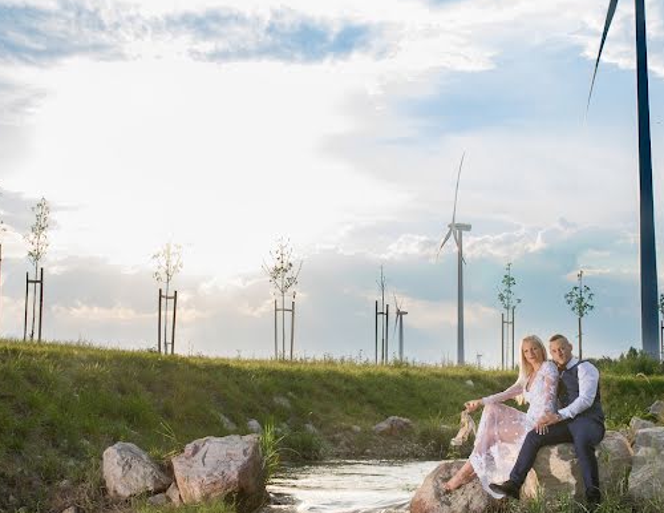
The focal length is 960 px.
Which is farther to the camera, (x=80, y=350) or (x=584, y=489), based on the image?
(x=80, y=350)

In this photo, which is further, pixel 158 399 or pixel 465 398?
pixel 465 398

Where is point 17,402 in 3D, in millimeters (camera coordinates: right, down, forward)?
(-5863, 2721, 18587)

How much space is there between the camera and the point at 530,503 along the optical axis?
11.3 meters

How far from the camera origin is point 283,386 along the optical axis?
89.4ft

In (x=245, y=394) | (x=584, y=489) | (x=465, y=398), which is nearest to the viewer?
(x=584, y=489)

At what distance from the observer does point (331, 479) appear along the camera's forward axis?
1842 centimetres

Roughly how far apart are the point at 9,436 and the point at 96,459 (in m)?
1.51

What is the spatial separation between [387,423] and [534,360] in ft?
47.6

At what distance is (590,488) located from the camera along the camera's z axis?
36.4 ft

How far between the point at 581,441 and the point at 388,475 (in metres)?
8.51

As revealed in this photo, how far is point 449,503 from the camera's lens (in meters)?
12.3

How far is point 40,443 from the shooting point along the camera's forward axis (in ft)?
57.6

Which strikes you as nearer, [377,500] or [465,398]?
[377,500]

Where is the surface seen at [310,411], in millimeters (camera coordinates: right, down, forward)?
(-580, 4186, 26263)

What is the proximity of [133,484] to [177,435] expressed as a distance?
22.6ft

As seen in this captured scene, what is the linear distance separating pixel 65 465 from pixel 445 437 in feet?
37.9

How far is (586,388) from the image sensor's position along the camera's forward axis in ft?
37.0

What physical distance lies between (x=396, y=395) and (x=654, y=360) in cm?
1559

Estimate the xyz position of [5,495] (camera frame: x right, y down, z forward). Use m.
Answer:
(-5.10, 3.74, 15.61)

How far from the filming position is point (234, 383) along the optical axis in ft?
84.5

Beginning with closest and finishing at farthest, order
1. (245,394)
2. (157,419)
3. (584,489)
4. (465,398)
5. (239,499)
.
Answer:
(584,489) → (239,499) → (157,419) → (245,394) → (465,398)

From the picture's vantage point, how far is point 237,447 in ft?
45.4
